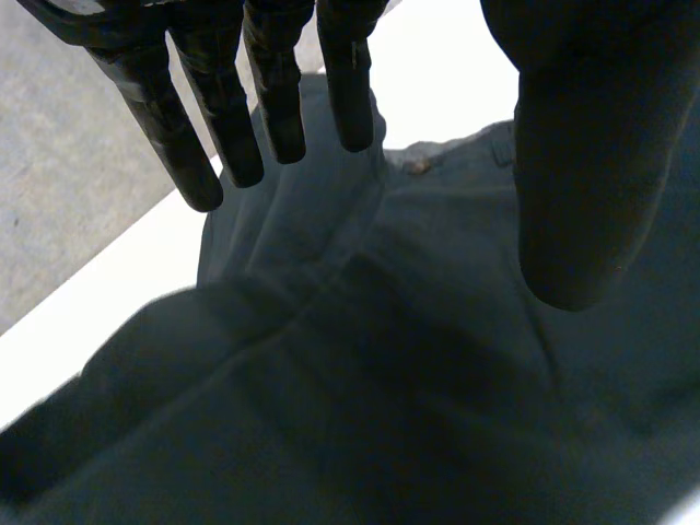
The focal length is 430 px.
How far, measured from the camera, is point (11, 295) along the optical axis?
59.3 cm

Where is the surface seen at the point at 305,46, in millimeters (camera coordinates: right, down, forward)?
(-82, -396, 769)

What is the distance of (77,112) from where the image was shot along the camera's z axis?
0.589 meters

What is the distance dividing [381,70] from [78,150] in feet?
1.457

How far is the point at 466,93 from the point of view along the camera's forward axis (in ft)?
1.425

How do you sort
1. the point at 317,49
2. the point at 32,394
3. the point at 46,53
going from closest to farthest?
the point at 32,394, the point at 46,53, the point at 317,49

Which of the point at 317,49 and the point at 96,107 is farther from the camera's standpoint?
the point at 317,49

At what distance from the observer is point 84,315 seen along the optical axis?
0.505 metres

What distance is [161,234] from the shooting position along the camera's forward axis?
572 mm

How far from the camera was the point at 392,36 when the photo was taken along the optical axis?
714 millimetres

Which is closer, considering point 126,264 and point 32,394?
point 32,394

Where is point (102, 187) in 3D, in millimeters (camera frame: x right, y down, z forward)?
(-367, -116, 629)

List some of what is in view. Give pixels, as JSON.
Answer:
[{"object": "cloth", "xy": [361, 371]}]

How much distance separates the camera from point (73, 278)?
62.1cm

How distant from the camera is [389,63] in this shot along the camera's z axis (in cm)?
61.5

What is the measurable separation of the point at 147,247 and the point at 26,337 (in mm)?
188

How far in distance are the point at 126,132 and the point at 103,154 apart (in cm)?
4.6

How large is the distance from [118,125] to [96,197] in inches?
4.36
